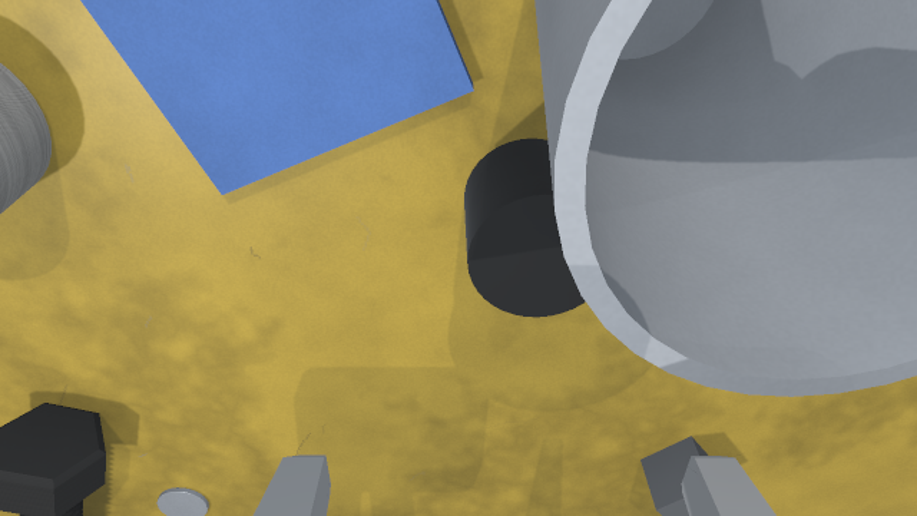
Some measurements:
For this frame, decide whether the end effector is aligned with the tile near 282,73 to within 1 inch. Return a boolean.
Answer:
false
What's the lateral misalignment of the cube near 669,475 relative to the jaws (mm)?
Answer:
right: 70 millimetres
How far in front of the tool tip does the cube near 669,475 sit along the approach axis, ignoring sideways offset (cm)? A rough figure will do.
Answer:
~8 centimetres
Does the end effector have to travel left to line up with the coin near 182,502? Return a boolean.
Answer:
true
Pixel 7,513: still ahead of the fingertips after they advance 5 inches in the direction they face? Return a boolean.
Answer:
false
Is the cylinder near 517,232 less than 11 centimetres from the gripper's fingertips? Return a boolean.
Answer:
true
